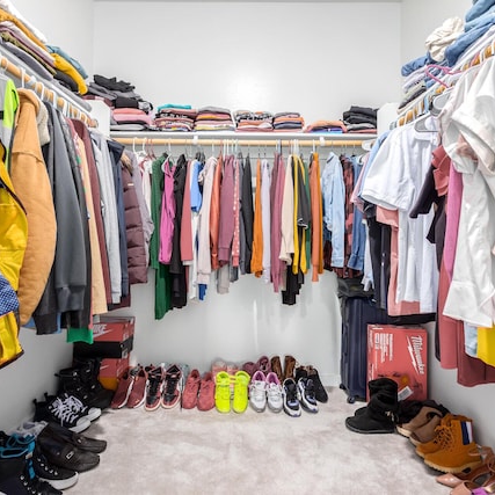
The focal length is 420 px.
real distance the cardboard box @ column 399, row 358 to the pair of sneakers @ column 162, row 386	1.46 metres.
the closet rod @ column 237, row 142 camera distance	2.84 metres.
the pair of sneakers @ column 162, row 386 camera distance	2.64 metres.
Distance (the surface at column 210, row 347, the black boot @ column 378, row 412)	1.22 metres.
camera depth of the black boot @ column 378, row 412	2.29 metres.
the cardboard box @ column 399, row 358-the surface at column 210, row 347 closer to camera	The cardboard box @ column 399, row 358.
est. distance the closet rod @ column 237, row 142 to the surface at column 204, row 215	0.62 metres.
